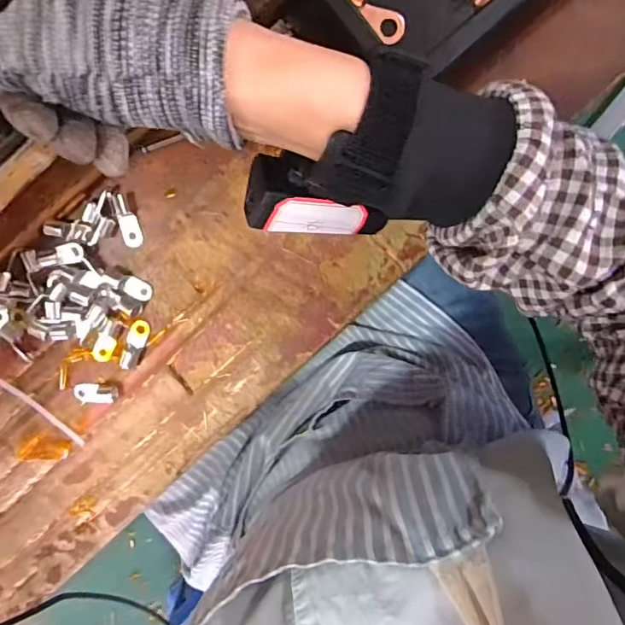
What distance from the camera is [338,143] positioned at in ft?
0.604

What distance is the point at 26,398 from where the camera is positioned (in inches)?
13.47

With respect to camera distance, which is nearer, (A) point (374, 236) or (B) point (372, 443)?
(A) point (374, 236)

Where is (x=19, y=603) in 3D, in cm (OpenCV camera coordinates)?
(-21.8, 21.6, 36.5)

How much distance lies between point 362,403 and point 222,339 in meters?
0.158

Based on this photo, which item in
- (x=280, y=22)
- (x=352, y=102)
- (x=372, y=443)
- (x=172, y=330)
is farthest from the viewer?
(x=372, y=443)

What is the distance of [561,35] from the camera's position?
0.296 meters

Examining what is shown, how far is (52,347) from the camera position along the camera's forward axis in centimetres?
33.8

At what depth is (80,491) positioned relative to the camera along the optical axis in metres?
0.352

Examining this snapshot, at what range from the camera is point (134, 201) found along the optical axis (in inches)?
12.58

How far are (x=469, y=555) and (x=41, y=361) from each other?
293mm

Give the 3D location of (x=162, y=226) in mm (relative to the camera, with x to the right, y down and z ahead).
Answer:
(-98, -56, 322)

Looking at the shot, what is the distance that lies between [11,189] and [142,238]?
8.3cm

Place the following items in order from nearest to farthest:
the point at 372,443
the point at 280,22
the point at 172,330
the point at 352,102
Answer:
the point at 352,102 → the point at 280,22 → the point at 172,330 → the point at 372,443

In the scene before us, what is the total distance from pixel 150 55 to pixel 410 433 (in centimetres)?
33.7

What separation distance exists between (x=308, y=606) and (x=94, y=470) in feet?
0.659

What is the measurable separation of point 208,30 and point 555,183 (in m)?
0.137

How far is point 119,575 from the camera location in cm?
109.5

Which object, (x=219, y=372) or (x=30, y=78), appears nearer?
(x=30, y=78)

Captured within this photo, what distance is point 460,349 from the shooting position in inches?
18.94

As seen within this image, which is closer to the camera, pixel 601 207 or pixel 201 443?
pixel 601 207

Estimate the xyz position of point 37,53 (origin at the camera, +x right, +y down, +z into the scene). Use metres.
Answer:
(-0.084, -0.080, 0.151)

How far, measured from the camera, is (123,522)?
353mm
